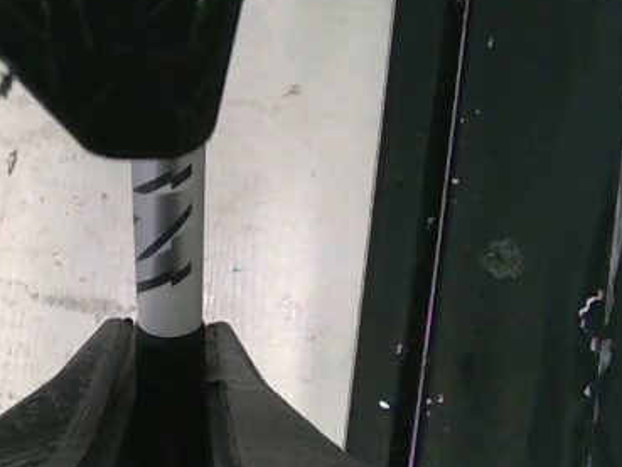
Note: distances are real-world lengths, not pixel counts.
As the crow flies, pixel [5, 221] to pixel [81, 44] is 269 millimeters.
Measured in 3D, the distance from pixel [292, 294] to pixel [422, 86] is 100 millimeters.
As far as I can tell, pixel [292, 294] is 300 millimeters from the camera.
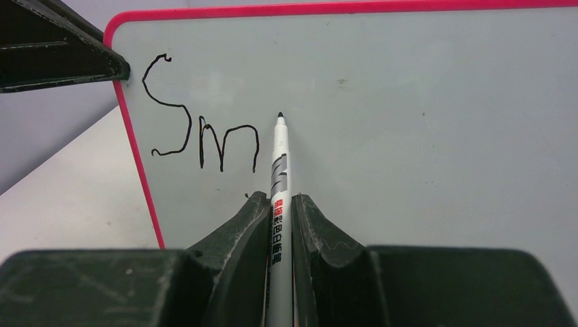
As the crow flies, pixel [114, 82] to pixel [390, 188] is 199 millimeters.
Measured in 3D, the distance from pixel [236, 192] to pixel [151, 85] is 94 millimeters.
As far as I can tell, pixel [475, 12] is 146 millimeters from the camera.
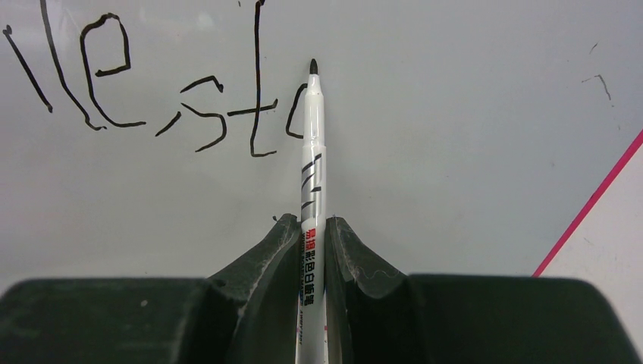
As the crow flies, pixel [302, 85] to pixel [245, 185] is 61 millimeters.
Measured in 3D, the distance from pixel [251, 84] to pixel [638, 124] is 202 millimeters.
As far as I can tell, pixel [199, 295] is 31 millimeters from the camera.
